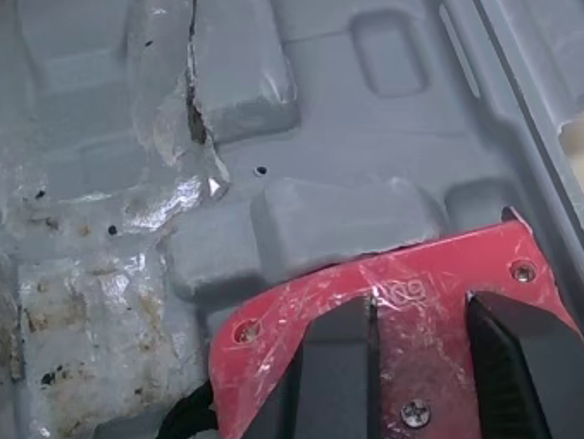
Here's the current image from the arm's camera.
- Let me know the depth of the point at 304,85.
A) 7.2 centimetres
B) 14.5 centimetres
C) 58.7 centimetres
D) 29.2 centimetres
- B)
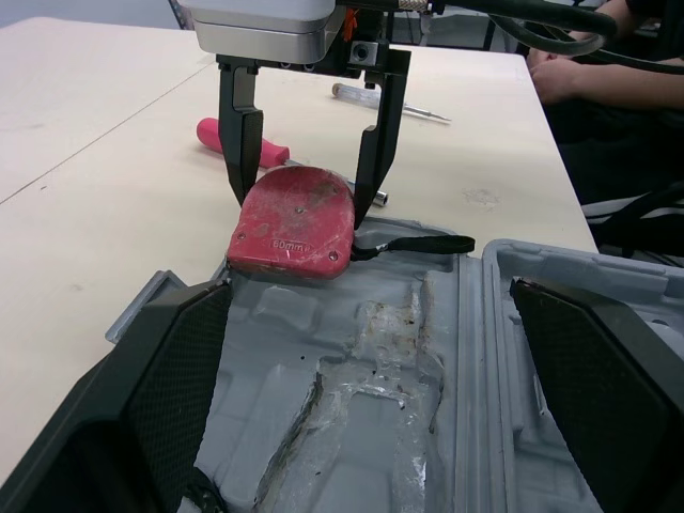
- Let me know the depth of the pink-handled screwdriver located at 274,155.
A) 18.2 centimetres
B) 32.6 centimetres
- B)
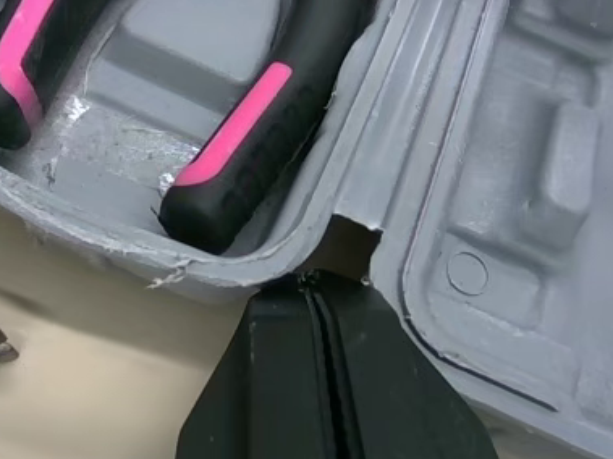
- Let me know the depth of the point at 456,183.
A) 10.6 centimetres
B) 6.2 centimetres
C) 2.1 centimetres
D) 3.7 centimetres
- A)
